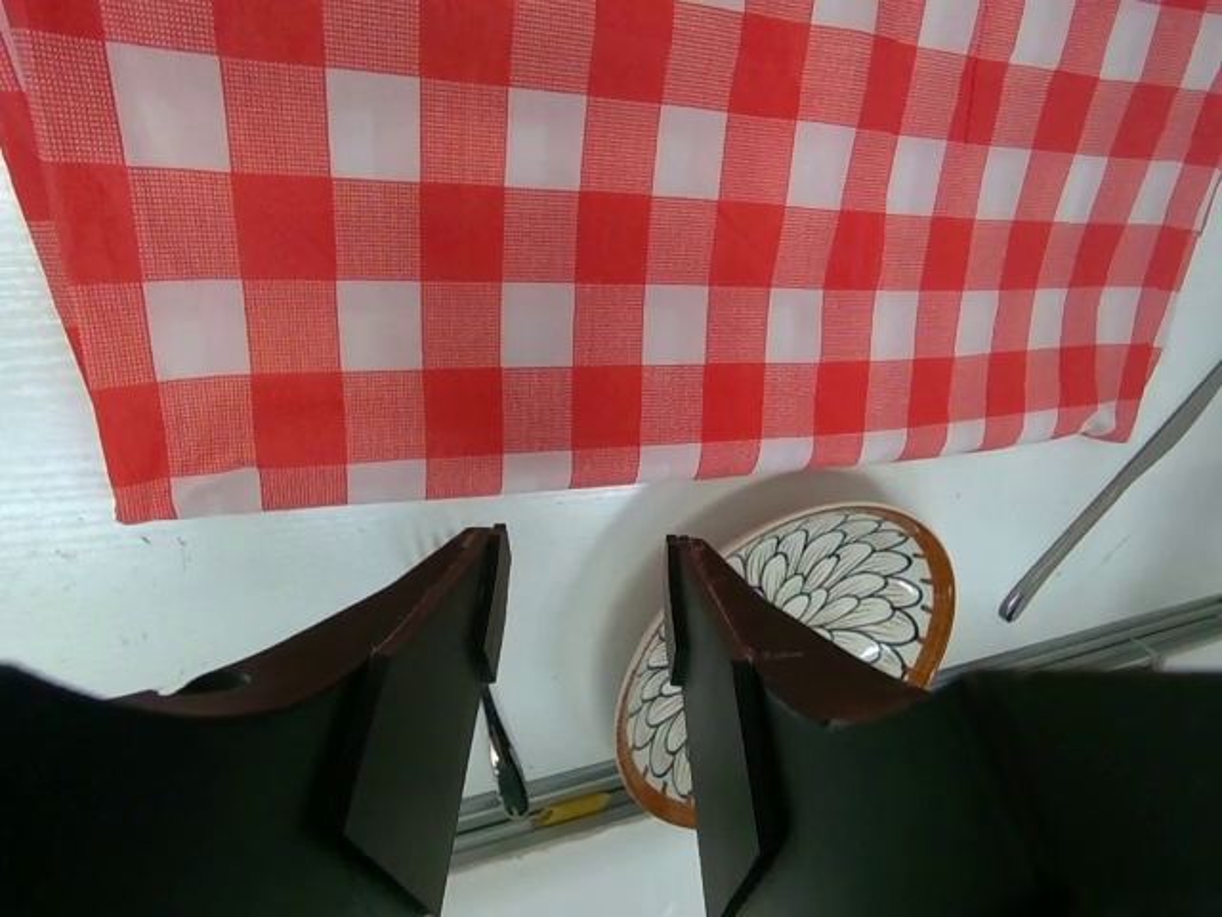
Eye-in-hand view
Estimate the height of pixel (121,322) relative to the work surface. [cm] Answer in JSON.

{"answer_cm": 1.6}

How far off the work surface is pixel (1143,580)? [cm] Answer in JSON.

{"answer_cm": 0.0}

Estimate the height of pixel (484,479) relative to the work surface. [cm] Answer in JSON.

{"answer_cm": 1.9}

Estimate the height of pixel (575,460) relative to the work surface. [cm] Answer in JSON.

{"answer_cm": 2.0}

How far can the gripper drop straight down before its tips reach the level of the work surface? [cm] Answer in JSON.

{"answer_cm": 15.7}

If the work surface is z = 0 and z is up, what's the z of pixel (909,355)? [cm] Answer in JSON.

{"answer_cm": 1.7}

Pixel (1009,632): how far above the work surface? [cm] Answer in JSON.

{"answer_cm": 0.0}

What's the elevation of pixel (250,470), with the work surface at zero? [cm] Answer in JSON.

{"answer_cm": 1.6}

